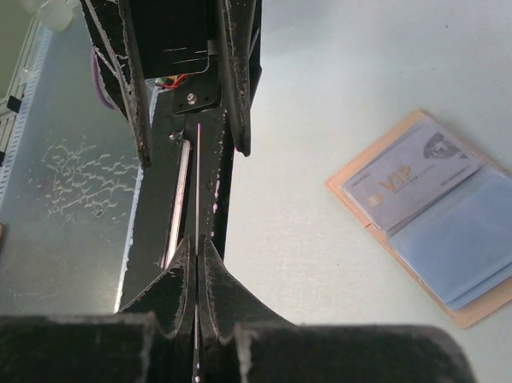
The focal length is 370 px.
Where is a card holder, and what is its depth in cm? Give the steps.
Pixel: (458, 245)
Opposite edges: (400, 263), (500, 169)
Apparent span = √((500 − 400)² + (263 − 169)²) = 137 px
True span ≈ 10.3 cm
Distance = focal length × true span / apparent span = 370 × 10.3 / 137 = 27.8 cm
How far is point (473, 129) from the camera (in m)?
0.302
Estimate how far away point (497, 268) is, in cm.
25.5
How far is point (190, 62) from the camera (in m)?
0.210
